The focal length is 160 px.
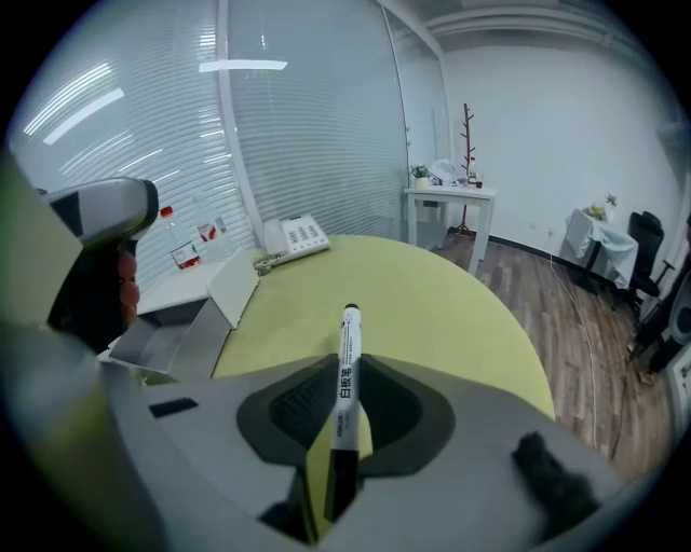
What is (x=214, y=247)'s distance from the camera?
1.176 feet

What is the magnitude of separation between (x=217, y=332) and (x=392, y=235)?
121.3cm

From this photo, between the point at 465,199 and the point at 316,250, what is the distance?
101.2 centimetres

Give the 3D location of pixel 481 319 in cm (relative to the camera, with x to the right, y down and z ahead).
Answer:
(17.8, 6.0, 17.7)

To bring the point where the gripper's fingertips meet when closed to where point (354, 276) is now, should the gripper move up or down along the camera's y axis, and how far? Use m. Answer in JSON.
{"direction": "up", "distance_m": 0.050}

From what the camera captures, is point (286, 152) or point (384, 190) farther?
point (384, 190)

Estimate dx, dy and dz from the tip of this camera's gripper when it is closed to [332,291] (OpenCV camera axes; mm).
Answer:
(-20, -24, 173)

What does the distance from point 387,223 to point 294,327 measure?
1.062m

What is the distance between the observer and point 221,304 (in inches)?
8.24

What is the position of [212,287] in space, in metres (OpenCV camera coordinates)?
(-0.194, 0.018, 0.195)

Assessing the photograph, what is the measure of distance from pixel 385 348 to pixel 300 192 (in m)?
0.684

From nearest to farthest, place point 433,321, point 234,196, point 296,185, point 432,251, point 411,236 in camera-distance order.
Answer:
point 433,321 < point 234,196 < point 296,185 < point 411,236 < point 432,251

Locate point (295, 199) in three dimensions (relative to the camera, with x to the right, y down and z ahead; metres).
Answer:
(-0.220, -0.317, 0.636)

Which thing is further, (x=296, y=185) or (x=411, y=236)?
(x=411, y=236)

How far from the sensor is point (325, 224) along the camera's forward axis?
77.9 centimetres

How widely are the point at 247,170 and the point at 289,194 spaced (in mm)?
189

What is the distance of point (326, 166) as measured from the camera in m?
0.673

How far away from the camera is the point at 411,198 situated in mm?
1111

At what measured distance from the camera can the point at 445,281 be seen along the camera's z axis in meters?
0.254

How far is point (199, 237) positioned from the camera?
17.80 inches

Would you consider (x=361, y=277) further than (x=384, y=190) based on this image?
No

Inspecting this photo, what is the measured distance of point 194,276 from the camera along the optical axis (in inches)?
10.03

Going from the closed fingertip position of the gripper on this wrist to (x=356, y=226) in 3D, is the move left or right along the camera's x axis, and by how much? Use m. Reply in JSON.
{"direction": "right", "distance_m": 0.063}

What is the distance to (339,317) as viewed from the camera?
0.745 ft

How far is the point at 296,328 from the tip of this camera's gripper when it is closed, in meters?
0.132

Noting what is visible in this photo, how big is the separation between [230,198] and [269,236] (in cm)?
28.1

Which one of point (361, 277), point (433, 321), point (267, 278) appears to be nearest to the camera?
point (433, 321)
